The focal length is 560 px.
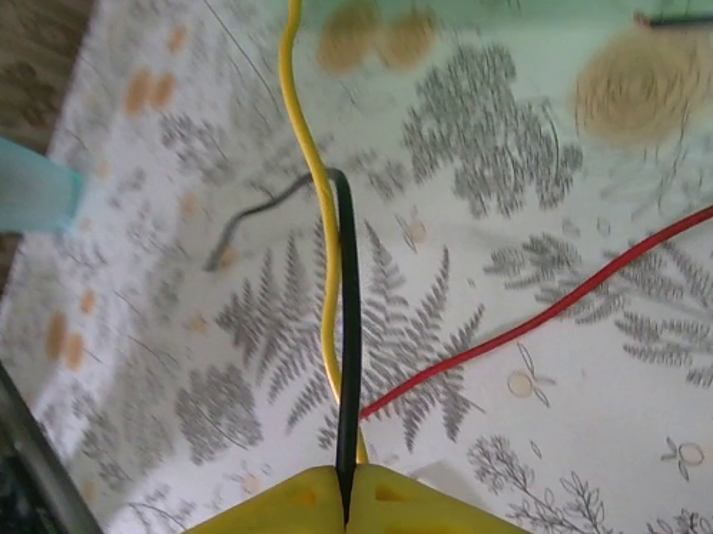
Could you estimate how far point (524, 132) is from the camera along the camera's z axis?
206mm

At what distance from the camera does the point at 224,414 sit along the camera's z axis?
11.23 inches

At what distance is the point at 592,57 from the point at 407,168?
0.079 meters

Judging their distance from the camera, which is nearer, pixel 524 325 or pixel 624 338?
pixel 624 338

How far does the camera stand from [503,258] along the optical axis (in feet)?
0.662

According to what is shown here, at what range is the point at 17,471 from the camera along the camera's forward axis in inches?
16.55

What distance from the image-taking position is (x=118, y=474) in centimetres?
34.0

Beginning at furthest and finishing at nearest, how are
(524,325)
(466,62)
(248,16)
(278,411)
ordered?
(248,16)
(278,411)
(466,62)
(524,325)

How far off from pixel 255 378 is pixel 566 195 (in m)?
0.167

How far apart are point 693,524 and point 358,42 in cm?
23.4

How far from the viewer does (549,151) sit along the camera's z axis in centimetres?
19.9

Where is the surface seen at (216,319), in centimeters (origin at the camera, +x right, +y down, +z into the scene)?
(-7.7, 2.9, 30.4)

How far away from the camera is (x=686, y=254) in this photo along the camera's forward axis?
165mm

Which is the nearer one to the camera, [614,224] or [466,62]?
[614,224]

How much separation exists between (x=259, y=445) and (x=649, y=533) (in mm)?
168

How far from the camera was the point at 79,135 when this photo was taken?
0.482m

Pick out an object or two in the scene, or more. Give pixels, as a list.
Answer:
- red cable (567, 302)
- black cable (350, 327)
- yellow cable (312, 155)

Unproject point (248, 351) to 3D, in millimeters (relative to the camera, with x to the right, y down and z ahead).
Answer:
(-55, 43, 282)
